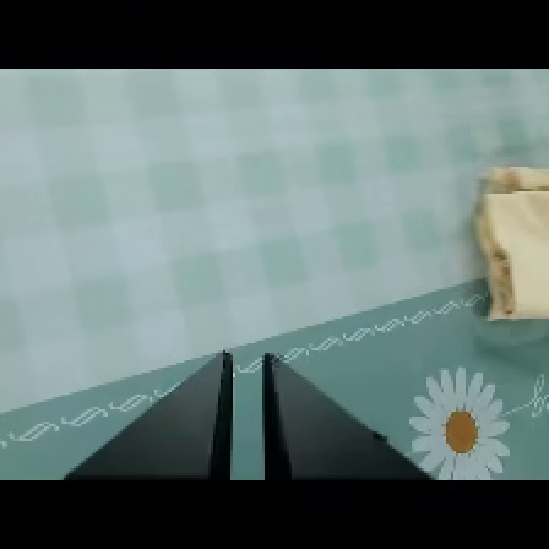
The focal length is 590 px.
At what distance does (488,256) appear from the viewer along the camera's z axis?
588 millimetres

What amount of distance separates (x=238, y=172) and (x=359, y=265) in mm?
138

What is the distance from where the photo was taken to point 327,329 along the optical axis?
51.2 cm

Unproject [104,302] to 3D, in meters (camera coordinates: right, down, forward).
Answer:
(-0.113, 0.014, 0.438)

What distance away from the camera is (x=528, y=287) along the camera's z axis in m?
0.563

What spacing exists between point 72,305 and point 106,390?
68mm

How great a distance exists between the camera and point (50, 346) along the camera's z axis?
0.419m

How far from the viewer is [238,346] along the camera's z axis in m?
0.477

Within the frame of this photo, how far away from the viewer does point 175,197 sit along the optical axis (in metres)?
0.472

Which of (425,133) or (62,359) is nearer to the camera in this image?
(62,359)

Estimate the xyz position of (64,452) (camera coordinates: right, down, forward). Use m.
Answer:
(-0.134, 0.118, 0.413)

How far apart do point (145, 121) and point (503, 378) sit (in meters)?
0.419

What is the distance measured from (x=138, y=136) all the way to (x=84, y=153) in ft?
0.149

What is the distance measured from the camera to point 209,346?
467 mm

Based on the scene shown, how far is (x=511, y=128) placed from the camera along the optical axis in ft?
2.082

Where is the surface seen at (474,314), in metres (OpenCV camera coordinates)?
(0.216, 0.031, 0.581)

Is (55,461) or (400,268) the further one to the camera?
(400,268)

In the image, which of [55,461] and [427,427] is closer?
[55,461]

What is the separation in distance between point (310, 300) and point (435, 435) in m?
0.176

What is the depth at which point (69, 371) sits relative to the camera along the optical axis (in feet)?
1.385

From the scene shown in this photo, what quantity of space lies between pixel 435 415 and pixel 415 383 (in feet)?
0.118
